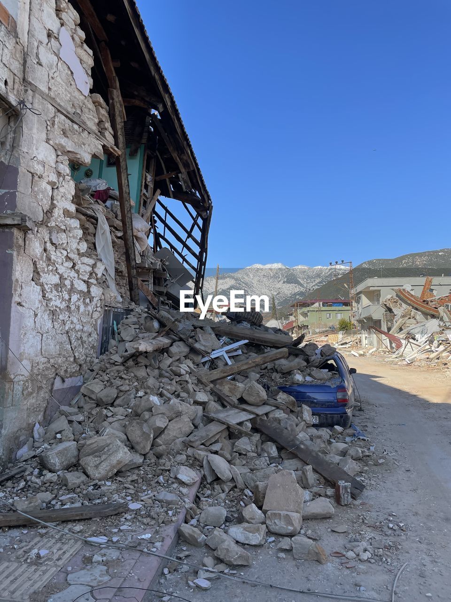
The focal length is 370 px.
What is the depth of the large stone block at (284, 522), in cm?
353.7
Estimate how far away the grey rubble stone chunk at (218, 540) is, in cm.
326.6
